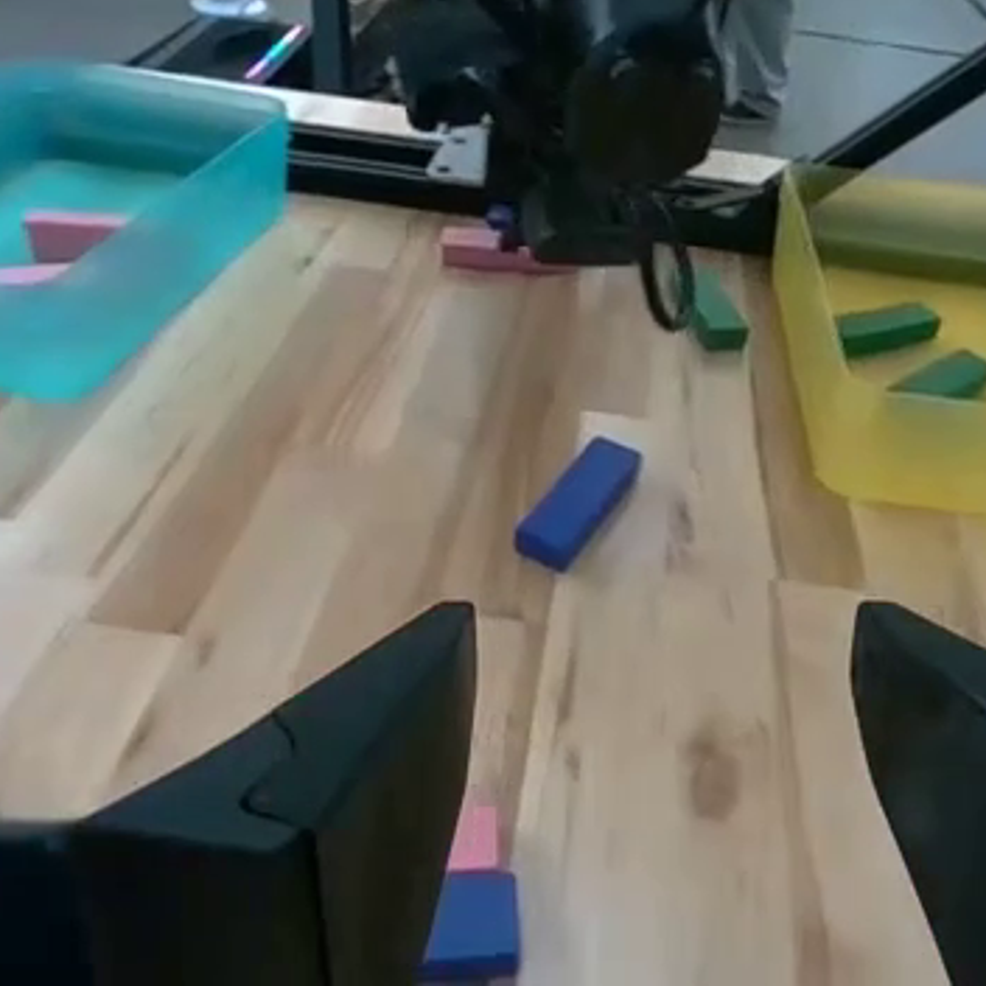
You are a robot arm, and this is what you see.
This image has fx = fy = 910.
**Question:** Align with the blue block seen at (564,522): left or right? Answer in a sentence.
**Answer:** Relative to the gripper, the blue block seen at (564,522) is on the left.

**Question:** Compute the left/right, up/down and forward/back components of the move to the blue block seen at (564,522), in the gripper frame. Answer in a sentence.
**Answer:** In the end effector's own frame, reaching the blue block seen at (564,522) takes a move of 2.2 cm to the left, 8.7 cm down and 25.5 cm forward.

